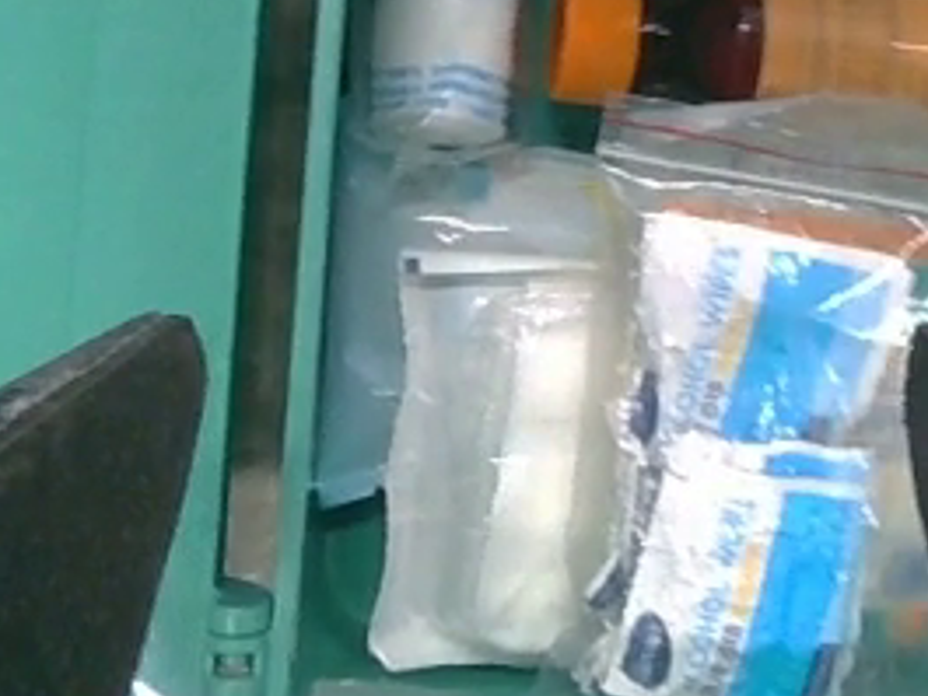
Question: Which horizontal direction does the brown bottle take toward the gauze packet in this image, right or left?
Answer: left

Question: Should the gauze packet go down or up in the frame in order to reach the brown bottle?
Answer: up

